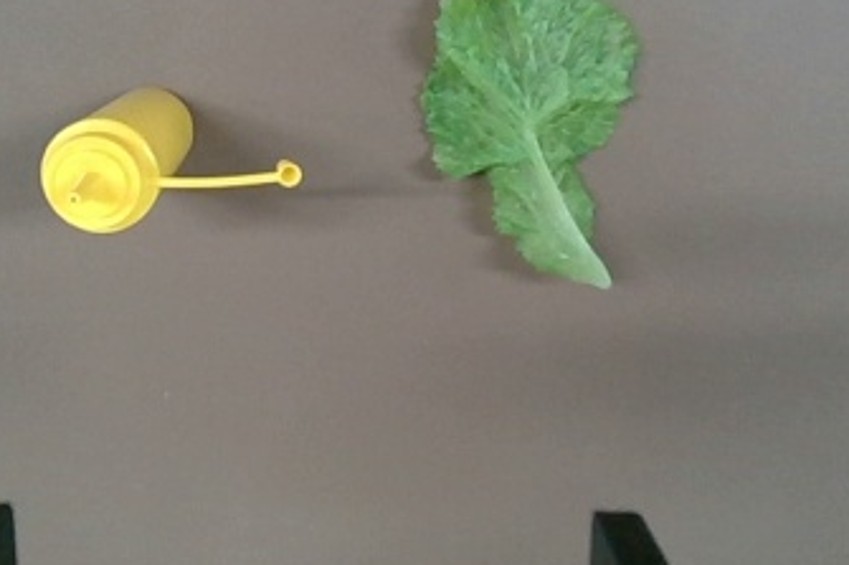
If the items were numbered upward starting from the bottom of the picture, which of the yellow squeeze bottle near 107,165 or the leaf gets the smaller number?
the yellow squeeze bottle
If the arm slides the leaf to the left in the image, does that move it away from or toward the yellow squeeze bottle near 107,165?
toward
Which edge of the image, right or left, should be trimmed inward to remove the leaf while keeping the yellow squeeze bottle near 107,165?
right
